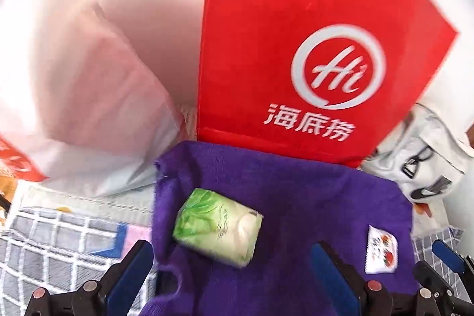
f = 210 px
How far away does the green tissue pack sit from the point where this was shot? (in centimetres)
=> 18.6 cm
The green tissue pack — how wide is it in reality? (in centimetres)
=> 7.6 cm
